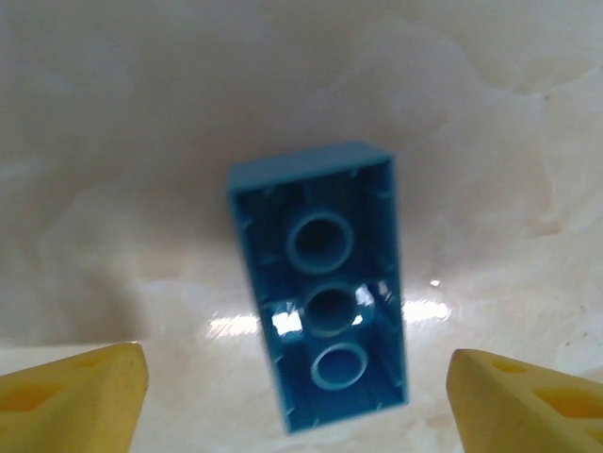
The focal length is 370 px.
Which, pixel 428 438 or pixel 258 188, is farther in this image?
pixel 428 438

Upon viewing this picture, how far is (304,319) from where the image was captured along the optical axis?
80 mm

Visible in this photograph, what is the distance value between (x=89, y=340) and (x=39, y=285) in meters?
0.02

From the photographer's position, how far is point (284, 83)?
0.272 feet

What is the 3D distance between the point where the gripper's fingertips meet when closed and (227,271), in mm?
30

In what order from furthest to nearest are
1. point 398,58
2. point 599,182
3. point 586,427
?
point 599,182 > point 398,58 > point 586,427

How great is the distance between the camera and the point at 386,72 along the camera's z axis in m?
0.09

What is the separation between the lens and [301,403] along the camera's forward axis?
90 millimetres

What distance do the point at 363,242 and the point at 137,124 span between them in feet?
0.18

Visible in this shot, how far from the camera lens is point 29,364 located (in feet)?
0.32

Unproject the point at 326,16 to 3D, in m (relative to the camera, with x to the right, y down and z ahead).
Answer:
(0.007, -0.046, 0.079)

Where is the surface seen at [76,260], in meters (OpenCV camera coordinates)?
(-0.054, 0.007, 0.090)

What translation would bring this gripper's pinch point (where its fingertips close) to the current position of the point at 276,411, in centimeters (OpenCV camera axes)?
(-0.7, 2.4, 2.5)

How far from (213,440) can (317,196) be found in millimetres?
91

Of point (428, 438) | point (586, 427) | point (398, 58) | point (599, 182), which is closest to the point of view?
point (586, 427)

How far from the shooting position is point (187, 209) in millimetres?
90

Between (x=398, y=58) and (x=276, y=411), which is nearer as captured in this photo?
(x=398, y=58)

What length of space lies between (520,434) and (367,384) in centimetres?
3.6

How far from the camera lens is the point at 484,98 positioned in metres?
0.09

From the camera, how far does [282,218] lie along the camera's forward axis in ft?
0.25

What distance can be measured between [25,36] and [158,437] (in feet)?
0.37

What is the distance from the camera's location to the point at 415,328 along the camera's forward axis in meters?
0.11

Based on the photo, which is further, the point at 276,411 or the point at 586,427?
the point at 276,411

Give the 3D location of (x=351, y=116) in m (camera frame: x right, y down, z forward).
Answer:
(0.013, -0.027, 0.088)

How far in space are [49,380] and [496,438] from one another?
0.09 m

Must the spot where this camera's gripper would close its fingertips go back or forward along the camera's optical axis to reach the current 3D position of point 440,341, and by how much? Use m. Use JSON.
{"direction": "forward", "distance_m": 0.024}

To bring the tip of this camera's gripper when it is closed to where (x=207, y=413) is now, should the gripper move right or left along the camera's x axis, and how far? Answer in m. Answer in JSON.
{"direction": "left", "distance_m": 0.028}
